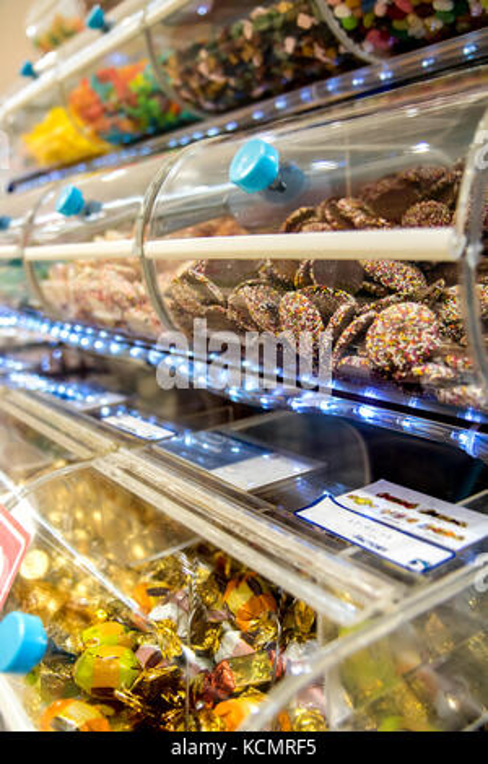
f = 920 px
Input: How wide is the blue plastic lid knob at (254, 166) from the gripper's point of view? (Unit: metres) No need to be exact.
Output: around 0.03 metres
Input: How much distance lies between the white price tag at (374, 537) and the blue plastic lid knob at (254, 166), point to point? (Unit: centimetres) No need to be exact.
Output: around 24 centimetres
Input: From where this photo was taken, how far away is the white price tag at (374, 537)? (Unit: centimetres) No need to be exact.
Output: around 54 centimetres
